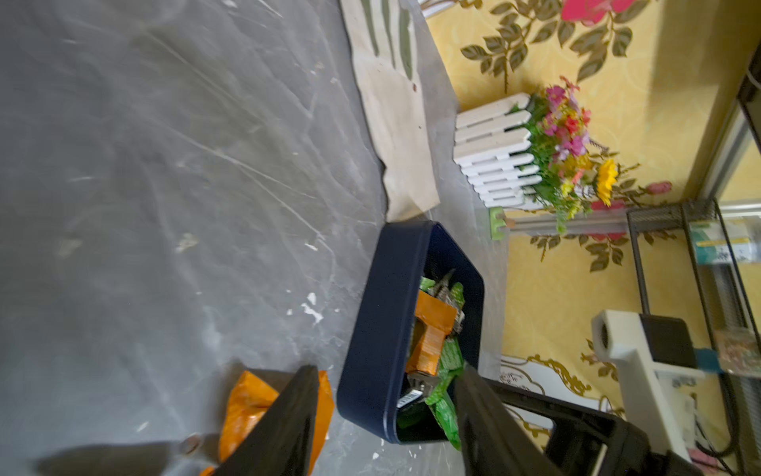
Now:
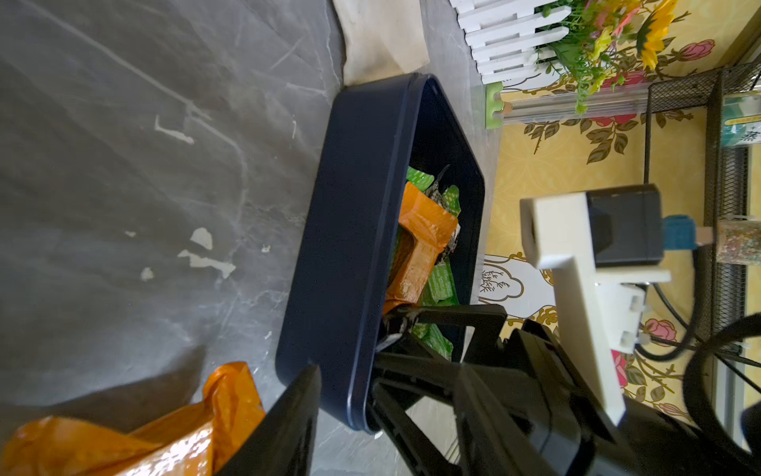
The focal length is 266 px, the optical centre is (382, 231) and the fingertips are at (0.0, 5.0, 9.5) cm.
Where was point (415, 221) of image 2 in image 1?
[424, 313]
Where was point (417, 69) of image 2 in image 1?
[431, 208]
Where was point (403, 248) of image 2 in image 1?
[417, 331]
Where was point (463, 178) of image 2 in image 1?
[466, 277]
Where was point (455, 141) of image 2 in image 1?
[458, 254]
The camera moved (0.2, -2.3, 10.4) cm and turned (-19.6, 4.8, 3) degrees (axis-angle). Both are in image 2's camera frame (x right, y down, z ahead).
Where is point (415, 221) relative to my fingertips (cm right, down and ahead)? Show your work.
Same point in image 1: (424, 313)
Lens distortion: small, but non-square pixels can throw off triangulation
Depth ≈ 18.1 cm
Right of the camera = (x - centre x) * depth / focal length = (415 - 382) * 18.1 / 266 = 2.2 cm
Down from the camera = (y - centre y) * depth / focal length = (221 - 231) * 18.1 / 266 = -0.7 cm
From the fingertips = (right, down, depth) - fingertips = (2.2, -0.7, 18.1) - (0.0, 5.0, 9.5) = (2.2, -5.7, 8.6) cm
If I closed now, would that point be between the fingertips? no
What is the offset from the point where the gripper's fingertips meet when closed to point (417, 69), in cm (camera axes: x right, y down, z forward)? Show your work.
Same point in image 1: (431, 208)
Lens distortion: small, but non-square pixels can throw off triangulation
Depth ≈ 23.8 cm
Right of the camera ≈ 3.1 cm
Down from the camera ≈ -13.6 cm
From the fingertips = (right, down, depth) - fingertips = (3.1, -13.6, 23.8) - (0.0, 5.0, 9.5) = (3.1, -18.6, 14.3) cm
If I closed now, would that point be between the fingertips? no
